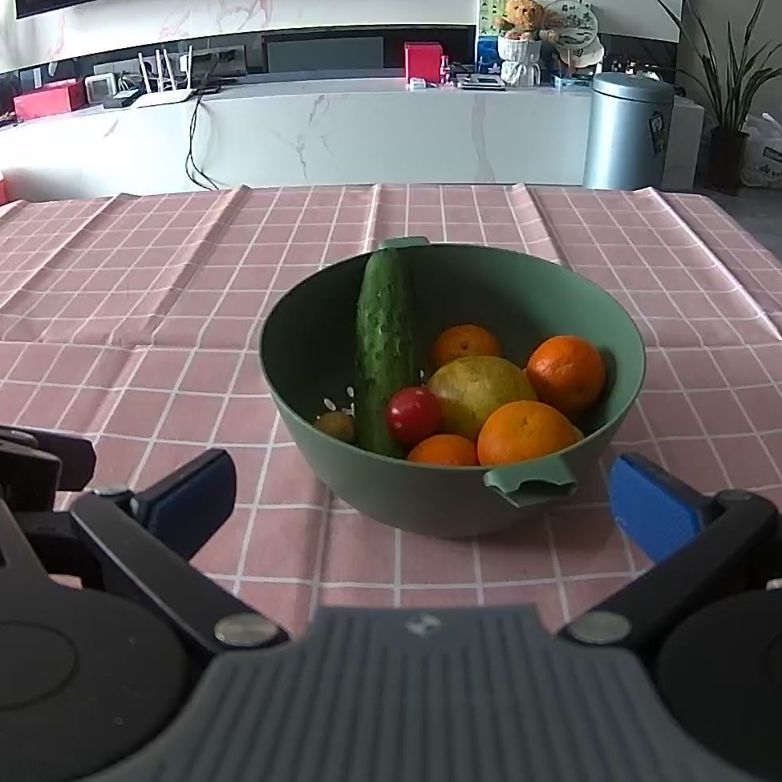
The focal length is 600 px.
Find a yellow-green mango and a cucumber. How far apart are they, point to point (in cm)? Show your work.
Yellow-green mango: at (483, 391), depth ≈ 29.1 cm
Cucumber: at (386, 335), depth ≈ 32.2 cm
Gap in the image plane ≈ 5.5 cm
Depth gap = 32.2 − 29.1 = 3.1 cm
Total distance = √(gap in the image plane² + depth gap²) = √(5.5² + 3.1²) = 6.3 cm
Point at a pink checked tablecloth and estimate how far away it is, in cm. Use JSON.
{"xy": [114, 319], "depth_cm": 44.8}
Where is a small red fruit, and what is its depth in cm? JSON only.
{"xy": [412, 413], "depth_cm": 28.0}
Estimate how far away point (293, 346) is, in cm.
32.8
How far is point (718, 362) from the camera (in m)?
0.407
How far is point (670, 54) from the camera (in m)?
1.903
